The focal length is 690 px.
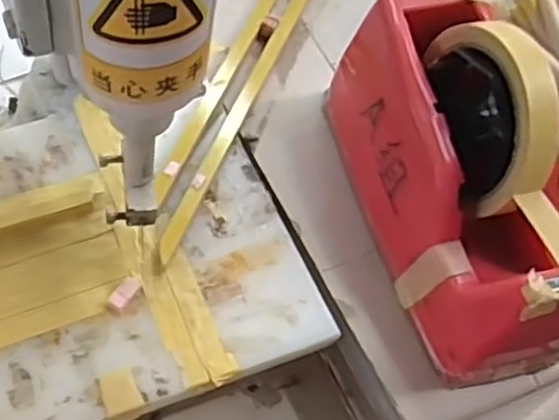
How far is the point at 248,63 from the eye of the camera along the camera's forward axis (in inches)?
18.62

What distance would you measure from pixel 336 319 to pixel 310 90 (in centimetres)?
16.1

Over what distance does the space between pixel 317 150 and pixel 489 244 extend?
0.382 feet

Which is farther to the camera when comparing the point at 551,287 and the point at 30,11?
the point at 551,287

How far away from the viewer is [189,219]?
1.333ft

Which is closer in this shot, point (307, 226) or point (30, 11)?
point (30, 11)

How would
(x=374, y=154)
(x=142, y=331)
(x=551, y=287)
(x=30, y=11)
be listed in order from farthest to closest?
(x=374, y=154), (x=142, y=331), (x=551, y=287), (x=30, y=11)

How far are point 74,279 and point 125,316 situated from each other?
0.037m

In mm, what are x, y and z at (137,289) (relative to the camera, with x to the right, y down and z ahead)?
(-81, 45, 381)

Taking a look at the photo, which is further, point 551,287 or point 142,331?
point 142,331

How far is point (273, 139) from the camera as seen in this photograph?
1.485 ft

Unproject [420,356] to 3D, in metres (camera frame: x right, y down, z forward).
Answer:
(0.076, 0.082, 0.397)

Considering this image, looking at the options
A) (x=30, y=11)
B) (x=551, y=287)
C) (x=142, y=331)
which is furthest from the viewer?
(x=142, y=331)

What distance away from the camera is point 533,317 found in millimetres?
331

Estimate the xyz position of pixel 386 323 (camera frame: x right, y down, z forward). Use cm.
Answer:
(5.9, 6.5, 40.5)

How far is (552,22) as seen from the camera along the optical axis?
497 millimetres

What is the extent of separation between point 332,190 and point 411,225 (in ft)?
0.218

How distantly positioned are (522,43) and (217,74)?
19.4 centimetres

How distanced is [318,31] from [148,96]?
263 millimetres

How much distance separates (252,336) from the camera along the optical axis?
1.262 feet

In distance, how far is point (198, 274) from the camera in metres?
0.398

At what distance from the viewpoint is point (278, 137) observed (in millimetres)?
454

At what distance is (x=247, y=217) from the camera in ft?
1.383
